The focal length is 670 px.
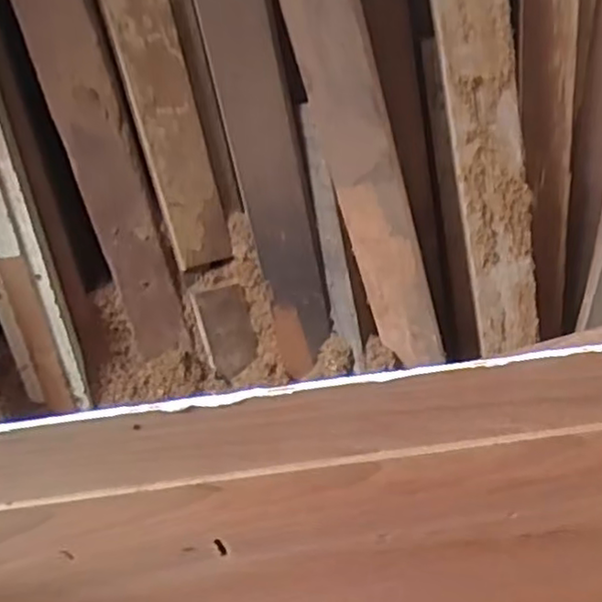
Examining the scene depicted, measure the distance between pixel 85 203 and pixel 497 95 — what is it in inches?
28.20

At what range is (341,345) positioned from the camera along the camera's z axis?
4.407 ft

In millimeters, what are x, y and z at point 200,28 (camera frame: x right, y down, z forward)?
(-148, -429, 1176)

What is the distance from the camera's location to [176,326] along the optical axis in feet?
4.370

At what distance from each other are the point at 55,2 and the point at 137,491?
1.014 meters

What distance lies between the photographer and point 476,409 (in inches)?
11.69

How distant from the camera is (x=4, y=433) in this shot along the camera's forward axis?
320 millimetres

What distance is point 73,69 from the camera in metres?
1.171

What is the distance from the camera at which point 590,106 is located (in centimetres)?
123.6

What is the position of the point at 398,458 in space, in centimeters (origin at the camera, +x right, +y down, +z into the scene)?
(4.8, 7.8, 31.7)

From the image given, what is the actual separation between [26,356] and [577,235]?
3.545 feet

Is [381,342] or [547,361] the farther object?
[381,342]

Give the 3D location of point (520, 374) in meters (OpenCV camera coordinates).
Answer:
(0.099, 0.033, 0.286)

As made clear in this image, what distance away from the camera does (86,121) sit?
1195mm

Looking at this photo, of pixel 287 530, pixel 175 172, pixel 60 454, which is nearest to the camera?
pixel 60 454

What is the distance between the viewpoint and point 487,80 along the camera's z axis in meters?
1.110

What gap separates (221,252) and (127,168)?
0.205 meters

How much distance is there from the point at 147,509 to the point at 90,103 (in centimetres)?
96.3

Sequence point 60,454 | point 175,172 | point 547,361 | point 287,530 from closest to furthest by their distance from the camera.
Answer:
1. point 547,361
2. point 60,454
3. point 287,530
4. point 175,172

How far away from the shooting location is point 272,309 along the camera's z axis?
132.4 cm

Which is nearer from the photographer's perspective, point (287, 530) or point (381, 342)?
point (287, 530)

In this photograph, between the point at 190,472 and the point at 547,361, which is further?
the point at 190,472

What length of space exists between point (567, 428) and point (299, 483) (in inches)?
5.33
